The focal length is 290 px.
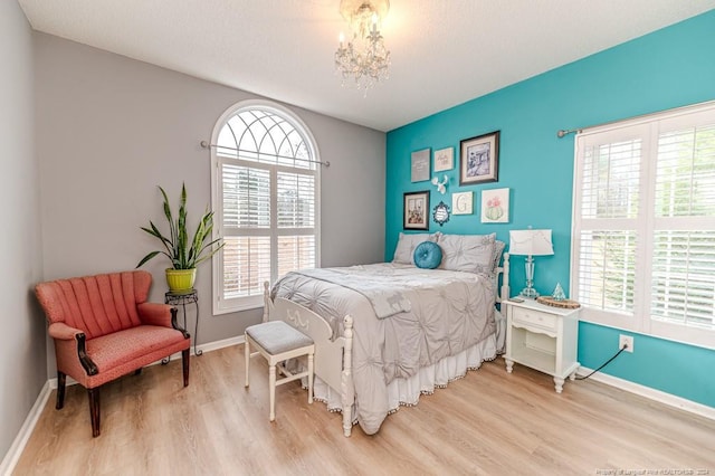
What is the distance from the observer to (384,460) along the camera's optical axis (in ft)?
5.27

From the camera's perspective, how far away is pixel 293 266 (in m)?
3.65

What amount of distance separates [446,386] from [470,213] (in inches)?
76.2

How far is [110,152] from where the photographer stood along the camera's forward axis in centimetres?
254

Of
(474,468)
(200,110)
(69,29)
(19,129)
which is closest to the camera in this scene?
(474,468)

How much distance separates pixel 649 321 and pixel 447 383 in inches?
62.8

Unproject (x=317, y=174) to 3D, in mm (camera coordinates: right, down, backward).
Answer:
(-520, -828, -3824)

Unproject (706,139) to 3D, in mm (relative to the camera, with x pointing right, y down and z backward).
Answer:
(2377, -673, -1984)

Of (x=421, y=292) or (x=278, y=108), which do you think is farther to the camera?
(x=278, y=108)

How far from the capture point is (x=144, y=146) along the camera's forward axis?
8.82 ft

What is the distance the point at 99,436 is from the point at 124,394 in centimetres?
48

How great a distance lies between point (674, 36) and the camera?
2.12 m

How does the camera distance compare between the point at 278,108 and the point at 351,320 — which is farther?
the point at 278,108

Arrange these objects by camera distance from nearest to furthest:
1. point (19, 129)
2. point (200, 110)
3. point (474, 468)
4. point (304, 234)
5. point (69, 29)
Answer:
point (474, 468) → point (19, 129) → point (69, 29) → point (200, 110) → point (304, 234)

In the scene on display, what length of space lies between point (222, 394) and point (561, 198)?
3356 millimetres

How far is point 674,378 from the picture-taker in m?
2.13

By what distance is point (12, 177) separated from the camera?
1749 millimetres

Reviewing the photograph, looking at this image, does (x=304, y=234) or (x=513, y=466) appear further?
(x=304, y=234)

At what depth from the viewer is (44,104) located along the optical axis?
7.48ft

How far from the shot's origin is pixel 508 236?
121 inches

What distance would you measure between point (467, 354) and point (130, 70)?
13.0 feet

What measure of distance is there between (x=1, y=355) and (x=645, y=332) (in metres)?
4.13

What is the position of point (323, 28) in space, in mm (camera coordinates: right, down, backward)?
(-254, -1560, -2170)
